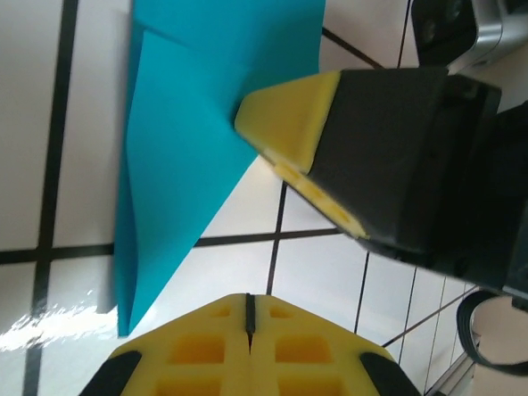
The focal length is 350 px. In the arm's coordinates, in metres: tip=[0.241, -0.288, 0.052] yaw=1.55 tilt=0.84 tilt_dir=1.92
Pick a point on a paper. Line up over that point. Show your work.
Paper: pixel (220, 34)
Going straight down, the gripper lands at: (161, 265)
Error right in the picture ≈ 0.028 m
Error up in the picture ≈ 0.081 m
Picture right, in the arm's axes = (cos(yaw), sin(yaw)) = (cos(1.55), sin(1.55)) = (0.021, 1.000)
Picture up, in the arm's axes = (-sin(yaw), cos(yaw)) = (-1.000, 0.021)
Move = error right × picture right + error up × picture up = 0.028 × (0.021, 1.000) + 0.081 × (-1.000, 0.021) = (-0.080, 0.030) m
New position = tip + move = (0.241, -0.288) + (-0.080, 0.030) = (0.161, -0.258) m
Length of the move = √((-0.080)² + 0.030²) = 0.085 m
Lined up to begin with (within 0.02 m)? 0.085 ≥ 0.02, so no
